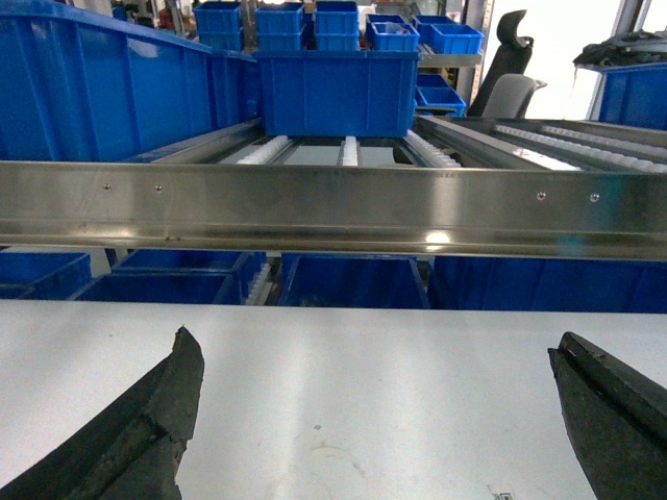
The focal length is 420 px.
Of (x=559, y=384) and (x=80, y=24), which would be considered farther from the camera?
(x=80, y=24)

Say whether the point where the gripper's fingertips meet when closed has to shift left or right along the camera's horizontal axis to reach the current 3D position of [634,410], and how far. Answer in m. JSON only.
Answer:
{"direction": "right", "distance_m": 0.045}

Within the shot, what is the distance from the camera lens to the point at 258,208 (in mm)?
471

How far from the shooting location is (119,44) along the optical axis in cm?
50.6

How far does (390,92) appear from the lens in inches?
34.08

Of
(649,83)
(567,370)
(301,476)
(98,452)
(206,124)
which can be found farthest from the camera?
(649,83)

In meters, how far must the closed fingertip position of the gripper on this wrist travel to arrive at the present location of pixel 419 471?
0.29

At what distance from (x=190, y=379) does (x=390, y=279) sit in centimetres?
108.5

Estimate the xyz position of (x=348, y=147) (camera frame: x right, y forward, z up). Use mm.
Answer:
(15, 771, 205)

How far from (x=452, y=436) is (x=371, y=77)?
0.71 meters

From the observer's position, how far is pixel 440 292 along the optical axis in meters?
0.98

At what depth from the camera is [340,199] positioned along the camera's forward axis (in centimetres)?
46.3

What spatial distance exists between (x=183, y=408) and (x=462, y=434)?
0.34 metres

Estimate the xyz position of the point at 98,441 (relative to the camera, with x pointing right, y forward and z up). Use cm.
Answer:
(-4.2, 7.3, -3.2)

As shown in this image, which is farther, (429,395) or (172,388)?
(429,395)

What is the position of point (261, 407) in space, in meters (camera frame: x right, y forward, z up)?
(-0.075, 0.398, -0.141)

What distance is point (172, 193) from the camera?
1.521 ft

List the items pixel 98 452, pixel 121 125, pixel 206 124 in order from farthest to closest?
pixel 206 124 → pixel 121 125 → pixel 98 452

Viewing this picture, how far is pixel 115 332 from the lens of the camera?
0.49 m

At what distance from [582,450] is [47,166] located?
0.53 metres

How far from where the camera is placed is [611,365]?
87 millimetres

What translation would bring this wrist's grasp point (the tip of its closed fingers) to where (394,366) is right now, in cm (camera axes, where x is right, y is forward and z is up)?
(4.9, 34.9, -9.2)

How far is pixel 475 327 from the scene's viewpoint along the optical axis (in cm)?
50.8

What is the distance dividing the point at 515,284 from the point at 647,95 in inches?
25.37

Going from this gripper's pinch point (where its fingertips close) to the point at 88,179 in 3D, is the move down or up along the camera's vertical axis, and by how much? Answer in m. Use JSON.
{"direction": "up", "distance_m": 0.109}

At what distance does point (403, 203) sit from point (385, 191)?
0.03m

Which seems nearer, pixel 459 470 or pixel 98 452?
pixel 98 452
